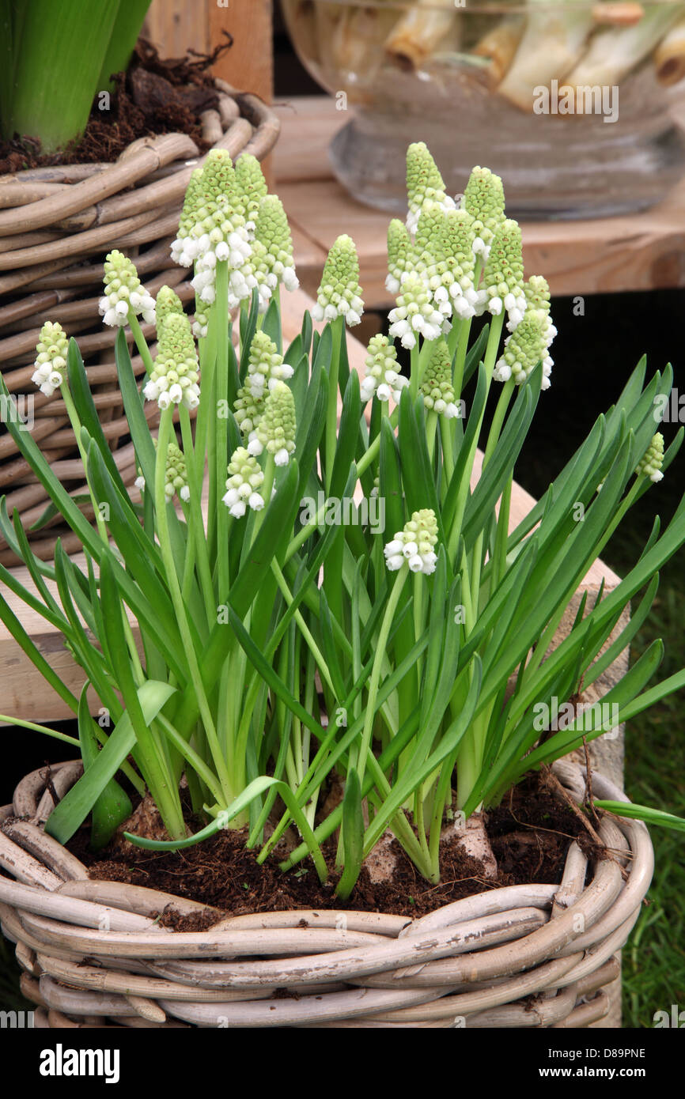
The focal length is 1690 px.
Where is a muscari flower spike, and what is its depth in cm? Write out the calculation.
Location: (220, 228)
Endpoints: (210, 304), (220, 149)
Apparent span = √((220 - 210)² + (304 - 149)²) = 155 px
Real span ≈ 5.6 cm
Distance = focal length × real span / apparent span = 1690 × 5.6 / 155 = 61.1 cm
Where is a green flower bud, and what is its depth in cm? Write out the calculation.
Location: (447, 259)
Endpoints: (433, 202), (457, 315)
Apparent span = √((457 - 433)² + (315 - 202)²) = 116 px
Real span ≈ 4.3 cm
Distance = focal length × real span / apparent span = 1690 × 4.3 / 116 = 62.6 cm
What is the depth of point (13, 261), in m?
0.726
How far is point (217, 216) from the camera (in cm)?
61.5
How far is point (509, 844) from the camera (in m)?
0.723
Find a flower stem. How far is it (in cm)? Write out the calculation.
Location: (182, 606)
Endpoints: (162, 414), (228, 803)
Apparent span = √((228 - 162)² + (803 - 414)²) = 395 px
Real span ≈ 15.4 cm
Distance = focal length × real span / apparent span = 1690 × 15.4 / 395 = 65.9 cm
